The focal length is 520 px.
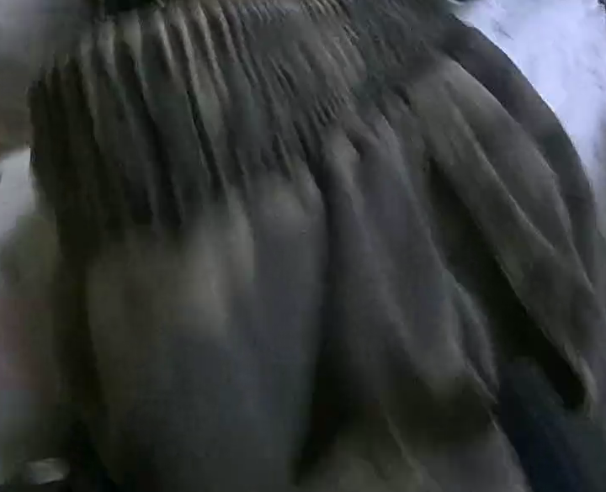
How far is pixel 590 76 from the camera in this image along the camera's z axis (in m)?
0.407

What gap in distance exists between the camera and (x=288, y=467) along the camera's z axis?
97mm

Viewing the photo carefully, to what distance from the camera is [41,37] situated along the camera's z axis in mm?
498

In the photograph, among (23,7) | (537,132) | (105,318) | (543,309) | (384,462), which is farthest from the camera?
(23,7)

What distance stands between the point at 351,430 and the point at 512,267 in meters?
0.071

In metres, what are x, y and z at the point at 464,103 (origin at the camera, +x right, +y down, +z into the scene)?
(0.049, -0.044, 0.148)

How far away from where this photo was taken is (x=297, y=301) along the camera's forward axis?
0.108m

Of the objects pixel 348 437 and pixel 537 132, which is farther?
pixel 537 132

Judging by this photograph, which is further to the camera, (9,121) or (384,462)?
(9,121)

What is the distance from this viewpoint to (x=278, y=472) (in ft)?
0.310

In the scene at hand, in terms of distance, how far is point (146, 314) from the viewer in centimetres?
9.0

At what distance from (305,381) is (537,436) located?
1.92 inches

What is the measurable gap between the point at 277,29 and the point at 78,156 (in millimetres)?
57

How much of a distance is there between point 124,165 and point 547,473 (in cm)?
9.2

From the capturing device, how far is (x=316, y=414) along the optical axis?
110 millimetres

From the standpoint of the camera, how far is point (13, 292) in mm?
139

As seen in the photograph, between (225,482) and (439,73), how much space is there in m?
0.126

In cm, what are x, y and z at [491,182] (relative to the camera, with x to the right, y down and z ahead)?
(5.5, -1.9, 14.5)

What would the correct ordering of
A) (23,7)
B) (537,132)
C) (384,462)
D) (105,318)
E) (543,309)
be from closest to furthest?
1. (105,318)
2. (384,462)
3. (543,309)
4. (537,132)
5. (23,7)

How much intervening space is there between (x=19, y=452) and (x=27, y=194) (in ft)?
0.264

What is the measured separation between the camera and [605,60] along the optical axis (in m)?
0.576

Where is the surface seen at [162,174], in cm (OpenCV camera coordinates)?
(-2.7, -1.4, 9.7)

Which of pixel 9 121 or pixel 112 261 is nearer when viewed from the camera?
pixel 112 261
